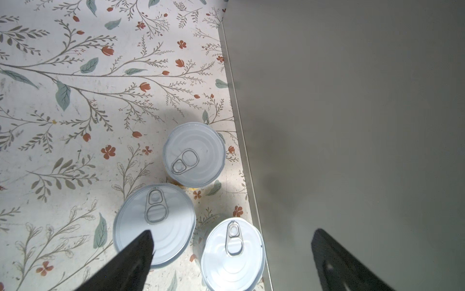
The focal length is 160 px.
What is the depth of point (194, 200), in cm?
23.7
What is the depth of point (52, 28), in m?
0.23
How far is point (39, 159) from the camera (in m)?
0.19
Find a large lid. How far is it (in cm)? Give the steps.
Location: (231, 266)
Edge pixels: (202, 254), (265, 254)
Size in pixels = 265 - 202 = 63 px
Physical size ≈ 7.3 cm
Depth = focal length * physical size / size in pixels = 160 * 7.3 / 63 = 18.5 cm
